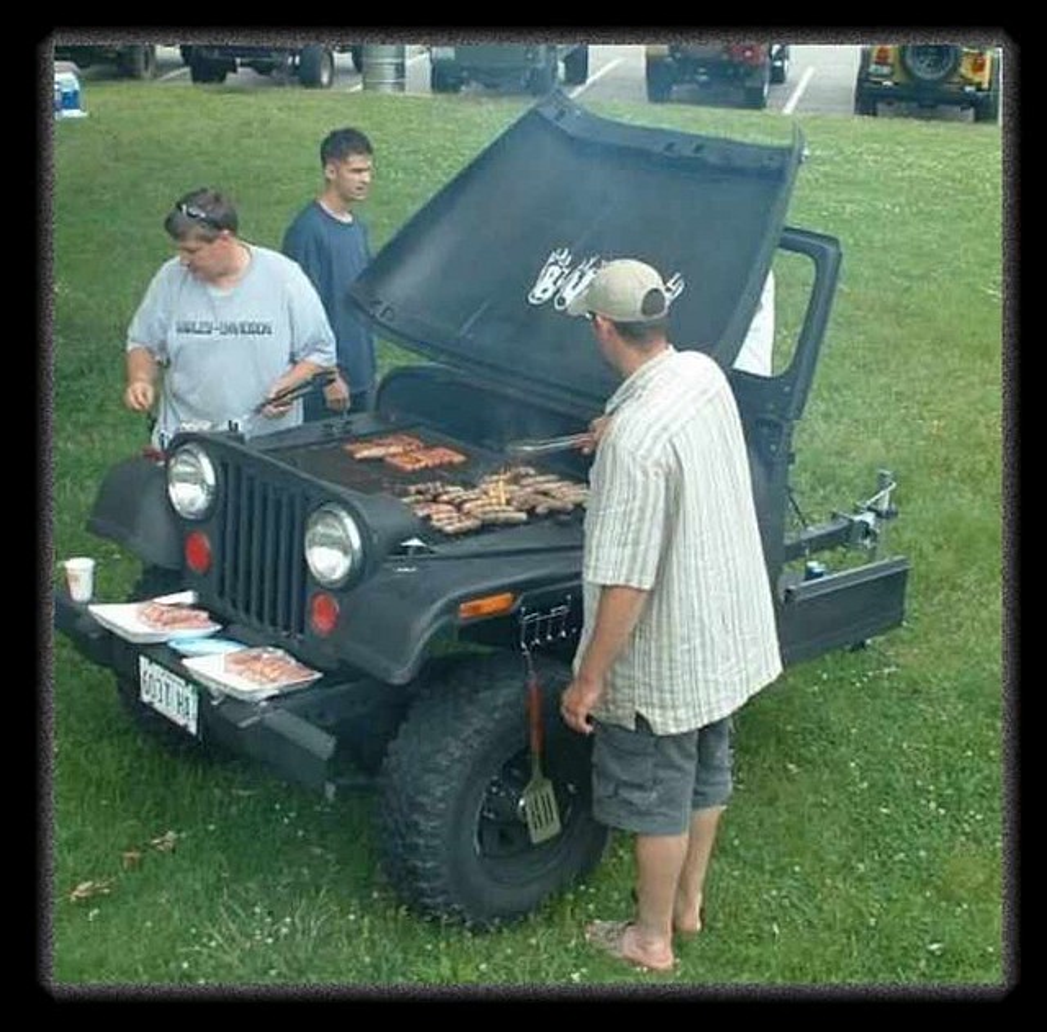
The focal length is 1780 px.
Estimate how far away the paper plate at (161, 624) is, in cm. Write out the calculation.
Edges: (95, 622), (209, 615)
Physical span ≈ 28.2 cm
Span in the image = sqrt((209 - 95)^2 + (622 - 615)^2) = 114 px
Depth = focal length * physical span / span in the image = 1780 * 28.2 / 114 = 440.3 cm
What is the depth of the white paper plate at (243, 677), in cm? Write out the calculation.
Edges: (181, 661), (321, 675)
Physical span ≈ 32.3 cm
Span in the image = sqrt((321 - 181)^2 + (675 - 661)^2) = 141 px
Depth = focal length * physical span / span in the image = 1780 * 32.3 / 141 = 407.8 cm
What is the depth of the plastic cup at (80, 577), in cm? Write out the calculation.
Edges: (79, 557), (79, 603)
Physical span ≈ 11.9 cm
Span in the image = 603 - 557 = 46 px
Depth = focal length * physical span / span in the image = 1780 * 11.9 / 46 = 460.5 cm
